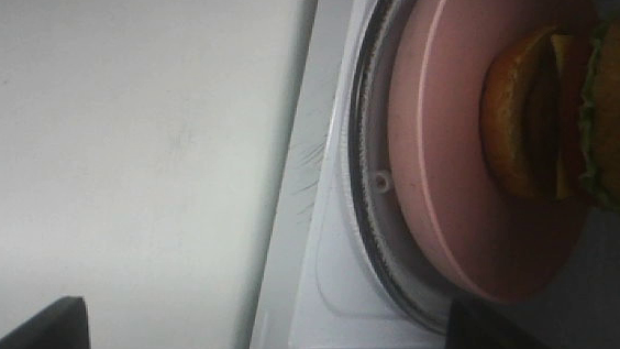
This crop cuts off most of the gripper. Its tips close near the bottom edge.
[request] on the wrist cam picture how far up or down is the burger at 551,115 from where the fingers aim
(Unit: millimeters) Leave out the unit. Positive means down.
[reply] -3
[request] How far does the TCP still need to travel forward to reach the level of the burger at 551,115 in millimeters? Leave out the unit.
[reply] 200
[request] Which way is the plate at 457,148 from the gripper, left or right?
[reply] right
[request] Relative to my fingertips, how far to the side is the burger at 551,115 in millimeters? Leave out the unit. Use signs: + is right.
[reply] 161
[request] What's the camera depth reading for the plate at 457,148 in millimeters? Leave out the unit.
[reply] 319
